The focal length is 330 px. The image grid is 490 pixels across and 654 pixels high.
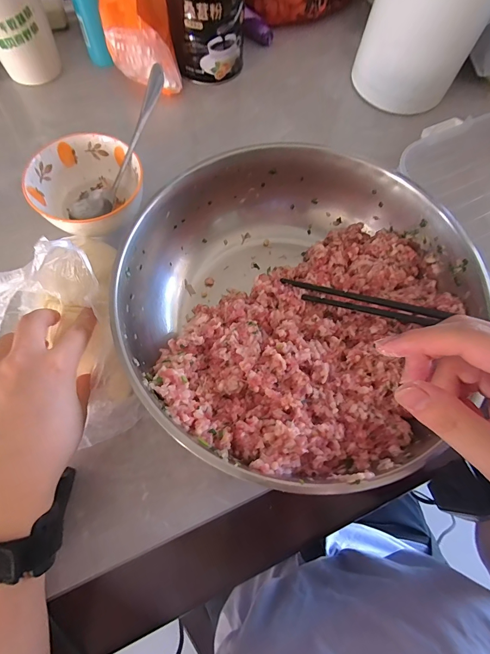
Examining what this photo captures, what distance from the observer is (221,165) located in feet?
1.077

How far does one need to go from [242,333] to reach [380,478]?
0.150 metres

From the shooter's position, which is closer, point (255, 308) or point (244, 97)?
point (255, 308)

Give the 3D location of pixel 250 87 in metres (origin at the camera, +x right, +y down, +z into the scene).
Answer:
(0.007, -0.335, 0.491)

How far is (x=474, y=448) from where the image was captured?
15.1 centimetres

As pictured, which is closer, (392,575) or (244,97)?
(392,575)

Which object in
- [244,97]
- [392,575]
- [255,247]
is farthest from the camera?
[244,97]

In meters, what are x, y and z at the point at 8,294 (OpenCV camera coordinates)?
(-0.184, -0.024, 0.254)

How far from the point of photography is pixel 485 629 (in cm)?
18.7

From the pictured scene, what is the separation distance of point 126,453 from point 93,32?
1.749 feet

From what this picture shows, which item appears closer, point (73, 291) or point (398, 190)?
point (73, 291)

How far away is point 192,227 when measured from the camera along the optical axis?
348 millimetres

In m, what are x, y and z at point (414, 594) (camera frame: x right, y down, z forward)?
(0.120, 0.190, 0.218)

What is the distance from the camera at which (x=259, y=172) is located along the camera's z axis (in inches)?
13.70

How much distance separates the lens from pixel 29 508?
18.8 centimetres

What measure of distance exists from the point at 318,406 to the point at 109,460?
7.46 inches

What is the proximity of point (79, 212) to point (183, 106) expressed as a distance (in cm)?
23.9

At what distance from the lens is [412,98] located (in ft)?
1.485

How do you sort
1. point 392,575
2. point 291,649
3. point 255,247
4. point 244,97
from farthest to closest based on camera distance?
point 244,97 → point 255,247 → point 392,575 → point 291,649

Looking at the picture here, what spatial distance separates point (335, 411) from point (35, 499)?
215mm

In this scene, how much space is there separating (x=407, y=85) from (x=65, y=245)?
0.458 metres

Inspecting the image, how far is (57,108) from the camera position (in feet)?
1.572

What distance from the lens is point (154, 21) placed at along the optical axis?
1.496 ft
